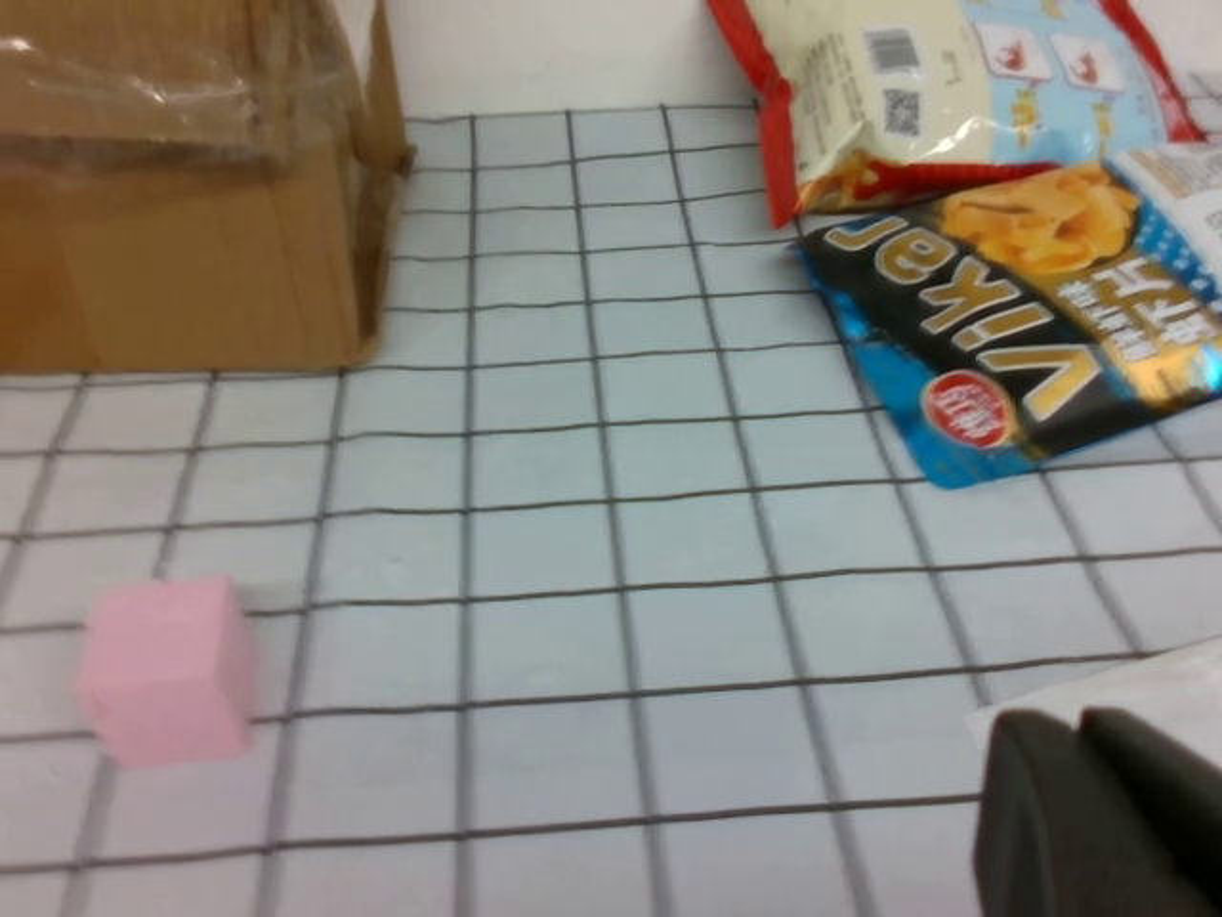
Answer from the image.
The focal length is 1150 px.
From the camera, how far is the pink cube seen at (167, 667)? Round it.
30 cm.

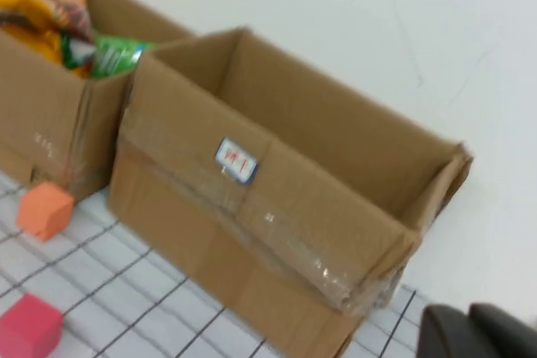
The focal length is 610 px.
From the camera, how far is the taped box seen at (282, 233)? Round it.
50 cm.

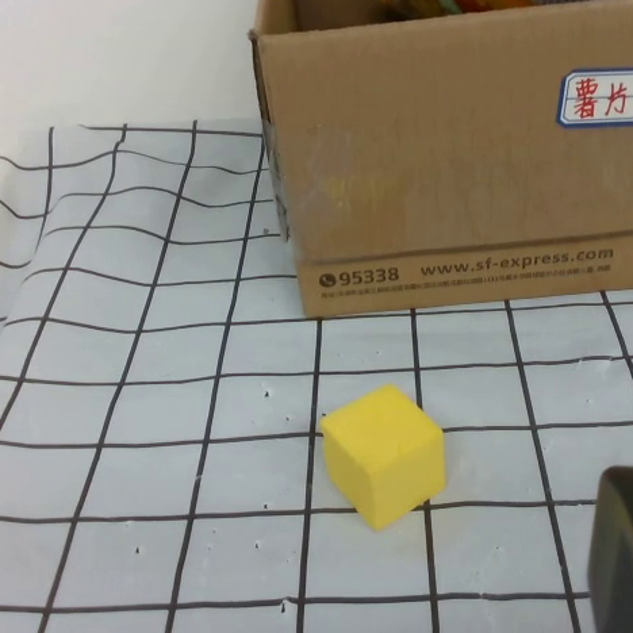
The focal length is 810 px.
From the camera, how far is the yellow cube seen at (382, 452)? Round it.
29 cm.

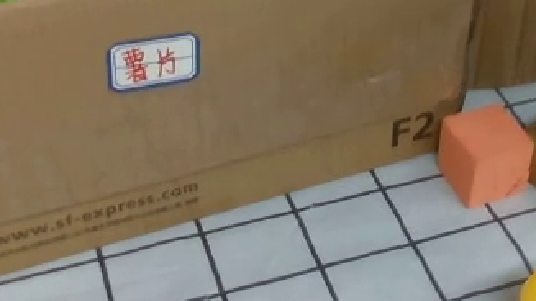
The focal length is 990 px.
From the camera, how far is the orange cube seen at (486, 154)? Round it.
51 cm.

